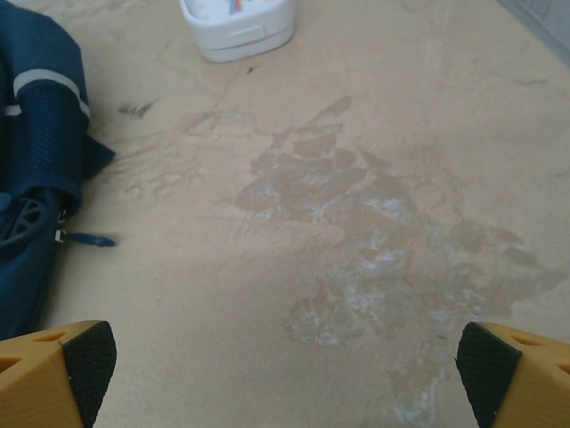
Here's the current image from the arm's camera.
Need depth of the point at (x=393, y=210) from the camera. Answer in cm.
Around 20 centimeters.
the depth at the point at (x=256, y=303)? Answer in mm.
177 millimeters or so.
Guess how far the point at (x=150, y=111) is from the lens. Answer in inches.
Estimated at 11 inches.
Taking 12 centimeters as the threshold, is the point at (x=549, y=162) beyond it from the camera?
yes
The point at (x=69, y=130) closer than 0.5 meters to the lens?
yes
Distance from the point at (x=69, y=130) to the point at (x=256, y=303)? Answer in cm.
Straight line: 16 centimeters.
